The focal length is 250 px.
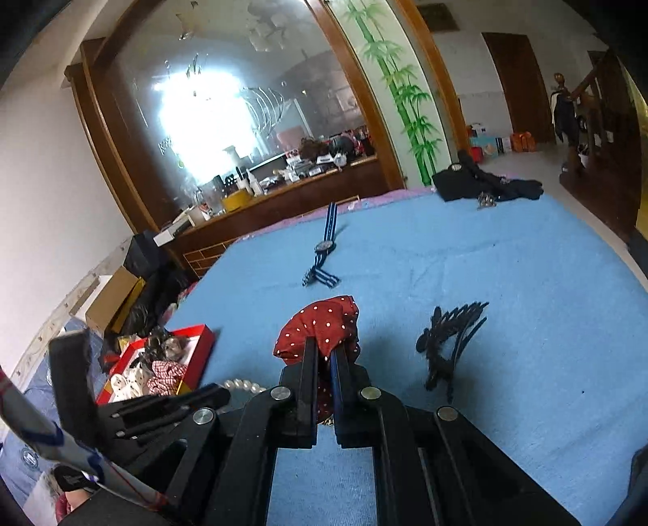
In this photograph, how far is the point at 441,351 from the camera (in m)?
0.219

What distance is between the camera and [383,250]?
417mm

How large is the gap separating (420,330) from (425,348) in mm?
59

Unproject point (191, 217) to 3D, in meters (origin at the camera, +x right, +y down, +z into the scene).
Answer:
(-0.568, -0.277, 0.978)

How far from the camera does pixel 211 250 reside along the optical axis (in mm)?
1085

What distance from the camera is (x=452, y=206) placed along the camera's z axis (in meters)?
0.453

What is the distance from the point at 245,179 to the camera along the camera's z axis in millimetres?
940

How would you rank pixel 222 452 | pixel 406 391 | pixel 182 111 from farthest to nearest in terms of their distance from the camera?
pixel 182 111 > pixel 406 391 > pixel 222 452

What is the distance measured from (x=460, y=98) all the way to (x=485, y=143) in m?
0.838

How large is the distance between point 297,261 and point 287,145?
0.622 meters

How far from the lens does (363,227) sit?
1.711ft

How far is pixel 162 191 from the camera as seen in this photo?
1.182 m

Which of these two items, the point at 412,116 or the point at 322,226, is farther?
the point at 412,116

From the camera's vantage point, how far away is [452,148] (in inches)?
26.98

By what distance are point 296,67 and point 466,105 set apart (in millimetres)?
3668

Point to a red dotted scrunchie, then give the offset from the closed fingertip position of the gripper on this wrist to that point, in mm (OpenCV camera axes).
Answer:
(320, 328), offset (-1, -14, -14)

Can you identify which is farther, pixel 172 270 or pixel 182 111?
pixel 172 270

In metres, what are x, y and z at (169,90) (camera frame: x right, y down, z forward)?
(-0.734, -0.922, 0.775)
